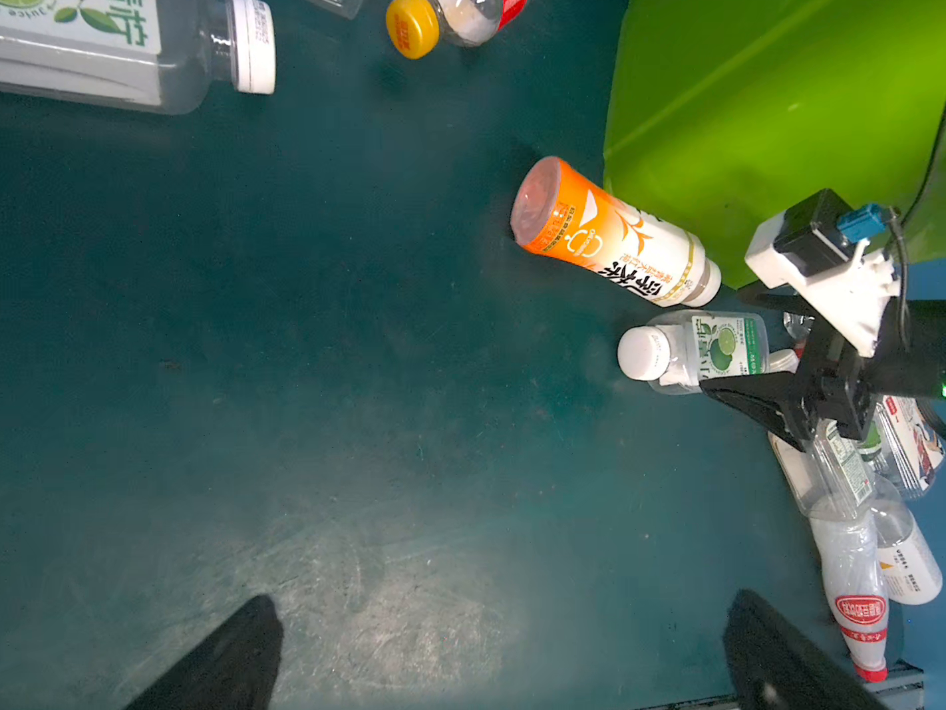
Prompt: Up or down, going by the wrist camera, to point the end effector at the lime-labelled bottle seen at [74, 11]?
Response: up

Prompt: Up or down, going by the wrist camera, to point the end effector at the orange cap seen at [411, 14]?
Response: up

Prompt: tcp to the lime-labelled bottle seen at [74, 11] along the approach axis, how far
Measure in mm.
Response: 159

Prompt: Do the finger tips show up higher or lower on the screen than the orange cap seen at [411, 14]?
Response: lower

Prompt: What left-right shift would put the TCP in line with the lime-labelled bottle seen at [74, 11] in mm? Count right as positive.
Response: -170

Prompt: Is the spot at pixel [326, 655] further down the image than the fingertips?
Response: yes

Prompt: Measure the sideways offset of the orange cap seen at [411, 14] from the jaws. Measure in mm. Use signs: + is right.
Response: -49

